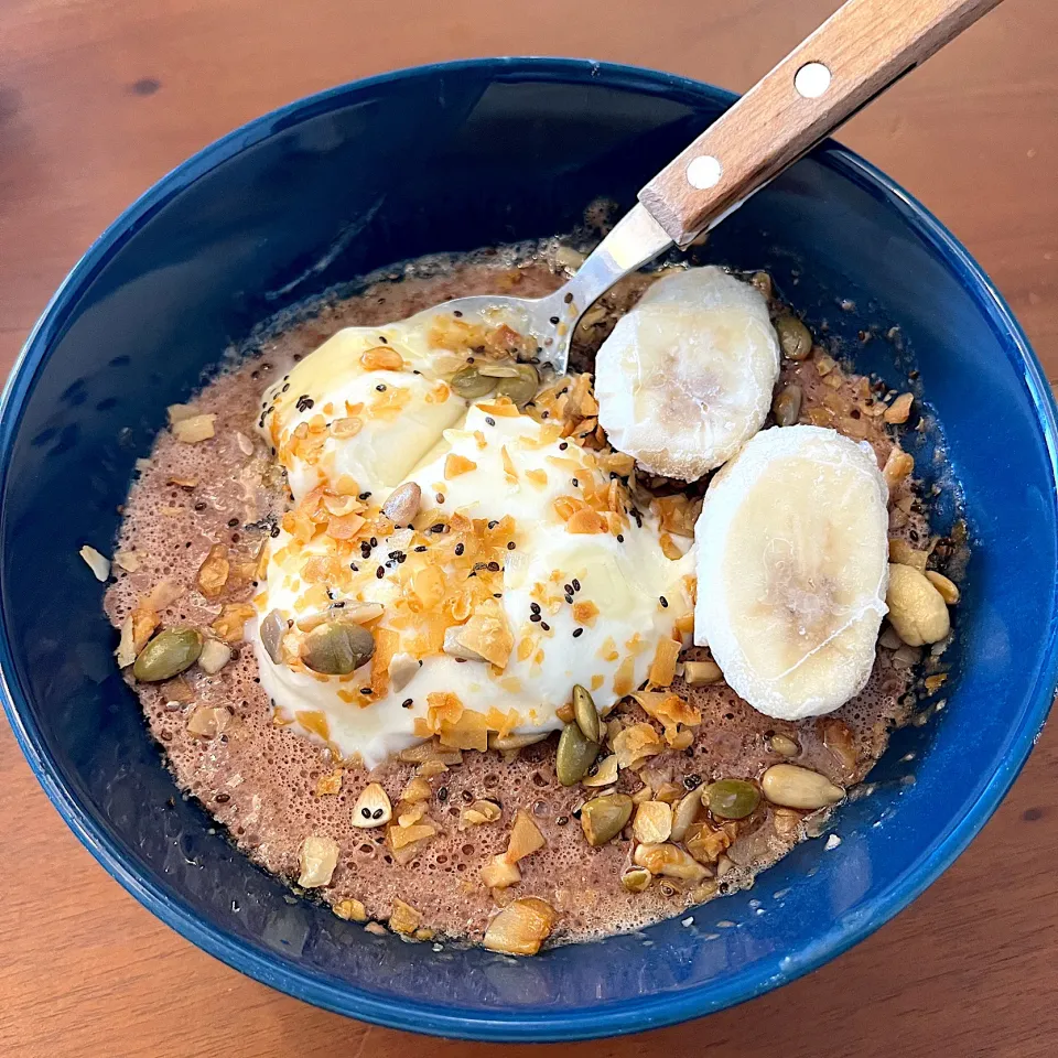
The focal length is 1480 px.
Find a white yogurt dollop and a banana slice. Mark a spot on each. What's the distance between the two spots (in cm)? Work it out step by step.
White yogurt dollop: pixel (455, 556), depth: about 21.7 cm
Banana slice: pixel (794, 570), depth: about 21.3 cm
Offset across the image: about 4.9 cm
Depth offset = 21.7 - 21.3 = 0.4 cm
Distance = sqrt(offset across the image^2 + depth offset^2) = sqrt(4.9^2 + 0.4^2) = 4.9 cm
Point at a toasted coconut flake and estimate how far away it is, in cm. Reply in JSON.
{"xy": [482, 639], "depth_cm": 21.1}
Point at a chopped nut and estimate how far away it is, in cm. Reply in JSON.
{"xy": [916, 606], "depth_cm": 21.7}
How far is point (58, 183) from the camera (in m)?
0.254
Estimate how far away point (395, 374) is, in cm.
23.2
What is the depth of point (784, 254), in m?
0.238
